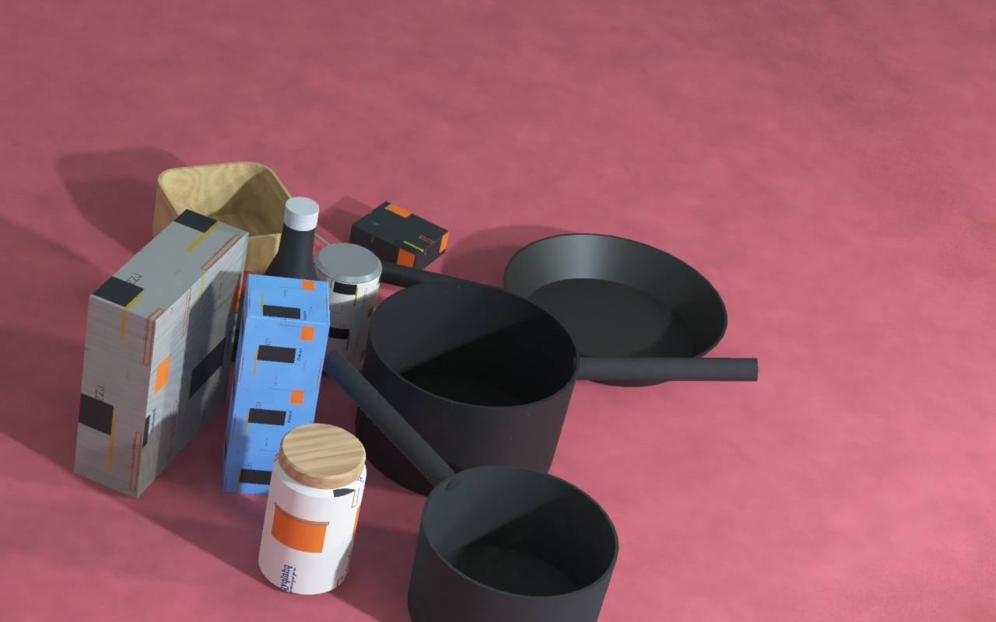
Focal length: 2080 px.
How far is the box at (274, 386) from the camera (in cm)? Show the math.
True span ≈ 7.5 cm
Edge pixels: (232, 380), (317, 392)
Span in pixels = √((317 − 232)² + (392 − 380)²) = 86 px
Distance from the camera = focal length × true span ÷ span in pixels = 2080 × 7.5 ÷ 86 = 181.4 cm
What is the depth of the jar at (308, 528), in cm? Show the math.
True span ≈ 14.8 cm
Edge pixels: (296, 592), (328, 424)
Span in pixels = √((328 − 296)² + (592 − 424)²) = 171 px
Distance from the camera = focal length × true span ÷ span in pixels = 2080 × 14.8 ÷ 171 = 180.0 cm
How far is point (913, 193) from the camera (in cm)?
257.6
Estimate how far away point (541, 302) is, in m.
2.218
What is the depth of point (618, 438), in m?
2.054
